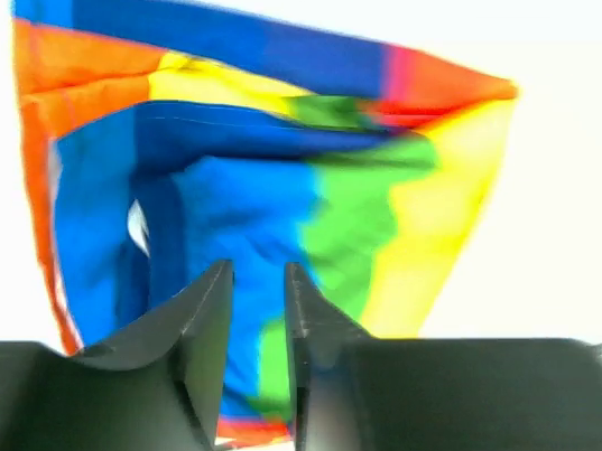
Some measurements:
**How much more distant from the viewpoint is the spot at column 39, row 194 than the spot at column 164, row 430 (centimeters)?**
~12.0 cm.

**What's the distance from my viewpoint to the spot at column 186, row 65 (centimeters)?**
~17.5 cm.

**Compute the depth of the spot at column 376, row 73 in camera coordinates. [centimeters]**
~21.4 cm.

